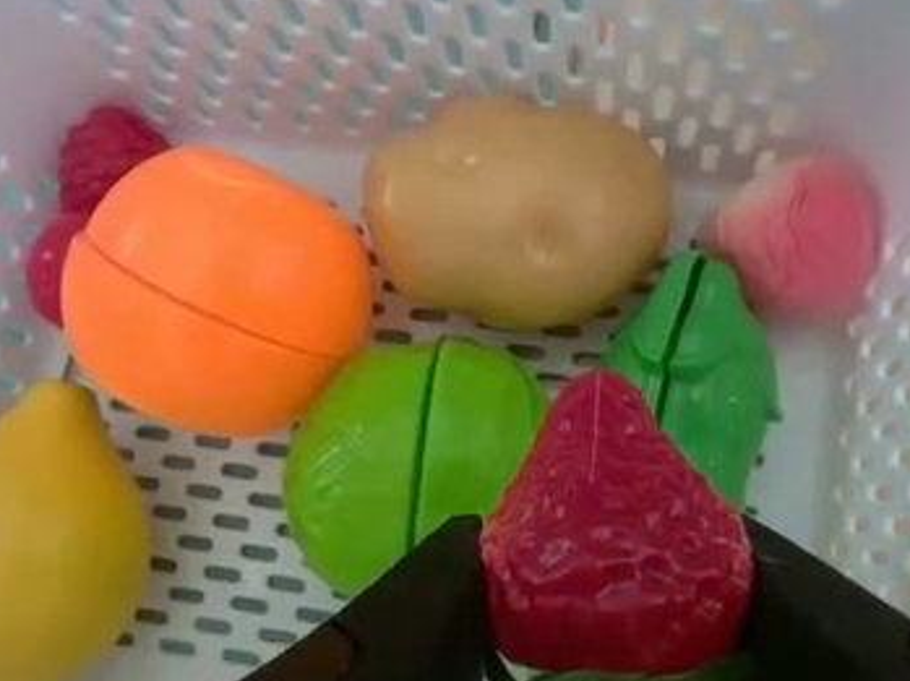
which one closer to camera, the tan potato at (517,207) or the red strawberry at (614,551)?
The red strawberry
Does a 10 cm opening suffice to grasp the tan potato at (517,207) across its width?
Yes
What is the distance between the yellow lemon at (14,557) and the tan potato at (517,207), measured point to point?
10.2 cm
